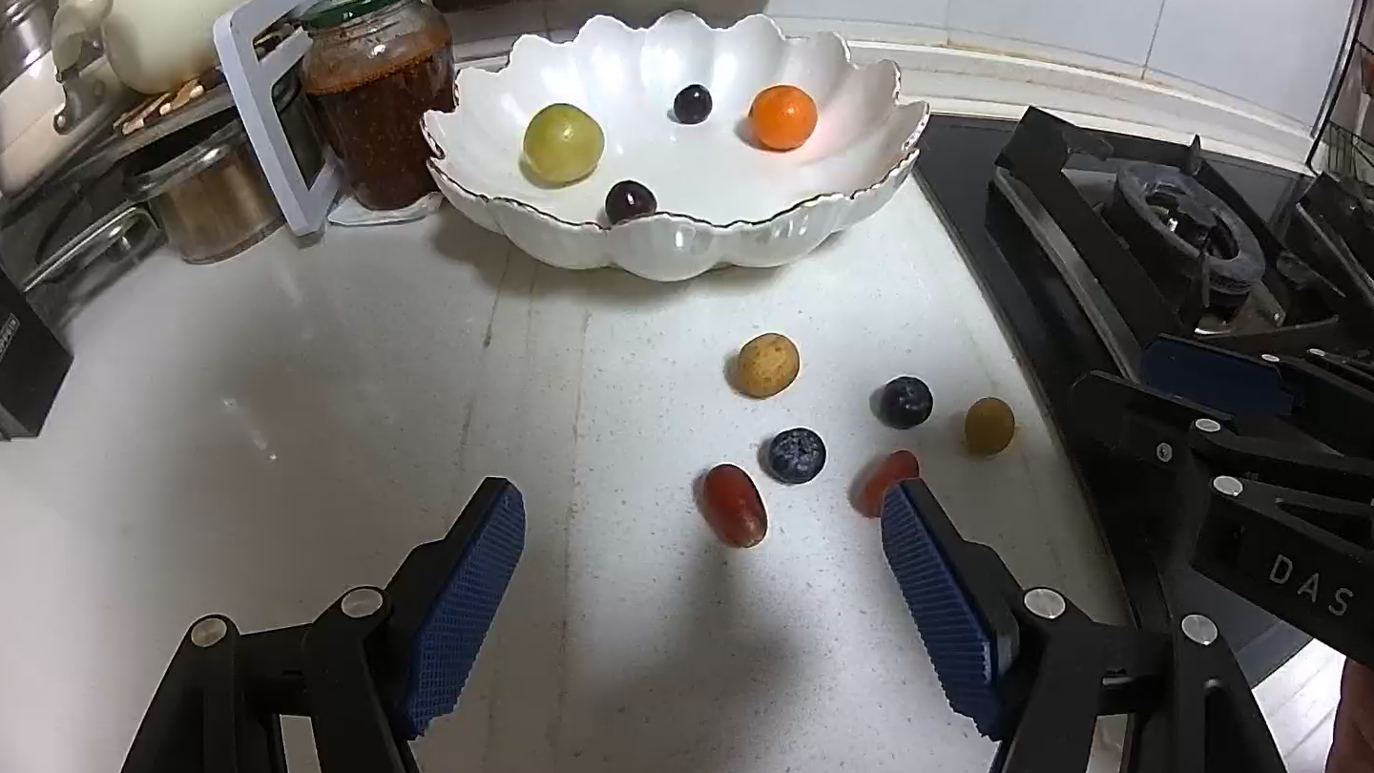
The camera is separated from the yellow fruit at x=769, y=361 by 9.2 in.
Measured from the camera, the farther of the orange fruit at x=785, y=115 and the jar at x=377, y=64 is the orange fruit.
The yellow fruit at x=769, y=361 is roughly 1.1 in across.
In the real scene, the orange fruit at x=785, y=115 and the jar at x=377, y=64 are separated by 9.9 in, point to point.
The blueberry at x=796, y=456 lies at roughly 8.4 in from the camera.
